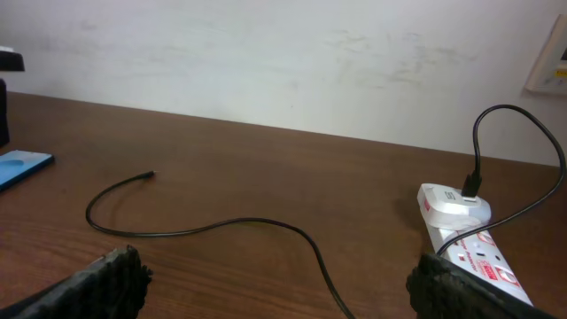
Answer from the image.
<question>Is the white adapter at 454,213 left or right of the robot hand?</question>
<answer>Right.</answer>
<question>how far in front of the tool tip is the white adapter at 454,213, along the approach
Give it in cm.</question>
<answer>20.1 centimeters.</answer>
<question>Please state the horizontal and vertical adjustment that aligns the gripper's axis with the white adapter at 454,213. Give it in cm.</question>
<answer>19.6 centimeters to the right and 12.1 centimeters down.</answer>
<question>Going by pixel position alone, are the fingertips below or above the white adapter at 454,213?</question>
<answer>Below.</answer>
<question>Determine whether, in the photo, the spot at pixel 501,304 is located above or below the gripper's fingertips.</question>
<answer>Below.</answer>
